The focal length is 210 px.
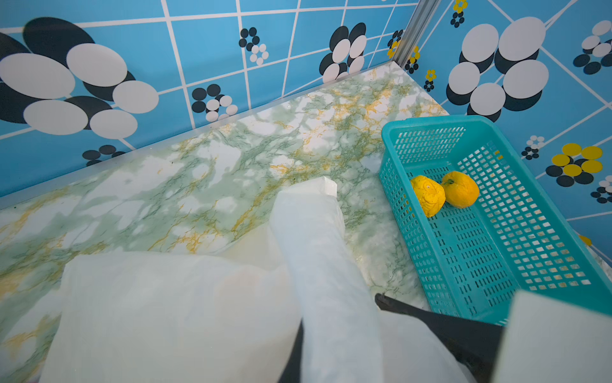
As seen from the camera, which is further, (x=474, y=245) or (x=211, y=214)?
(x=474, y=245)

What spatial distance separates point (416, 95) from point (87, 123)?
0.678 meters

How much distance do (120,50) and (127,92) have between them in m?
0.058

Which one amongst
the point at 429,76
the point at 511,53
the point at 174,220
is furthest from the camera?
the point at 429,76

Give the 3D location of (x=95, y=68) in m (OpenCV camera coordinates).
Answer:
(-0.290, -0.131, 0.277)

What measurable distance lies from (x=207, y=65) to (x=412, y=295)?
487 millimetres

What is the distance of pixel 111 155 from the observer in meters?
0.368

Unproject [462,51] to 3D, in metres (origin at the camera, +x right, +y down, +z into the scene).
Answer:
(0.370, -0.302, 0.553)

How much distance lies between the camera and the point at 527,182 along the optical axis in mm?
379

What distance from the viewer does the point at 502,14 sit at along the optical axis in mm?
469

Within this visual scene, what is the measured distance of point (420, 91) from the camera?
0.598 m

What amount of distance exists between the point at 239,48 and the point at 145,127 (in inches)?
8.13

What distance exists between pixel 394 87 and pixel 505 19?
0.253 meters

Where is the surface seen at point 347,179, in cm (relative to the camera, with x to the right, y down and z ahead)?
(5.6, 0.3, 42.2)

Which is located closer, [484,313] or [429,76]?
[484,313]

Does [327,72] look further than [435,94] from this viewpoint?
No

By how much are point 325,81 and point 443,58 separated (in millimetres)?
335

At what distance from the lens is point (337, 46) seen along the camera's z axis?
502 millimetres

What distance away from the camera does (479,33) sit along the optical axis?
0.514 meters

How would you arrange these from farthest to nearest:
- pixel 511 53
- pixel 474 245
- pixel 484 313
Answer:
pixel 511 53 > pixel 474 245 > pixel 484 313

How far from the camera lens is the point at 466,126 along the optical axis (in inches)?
16.80

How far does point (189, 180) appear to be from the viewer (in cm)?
35.7

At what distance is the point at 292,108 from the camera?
0.473 m
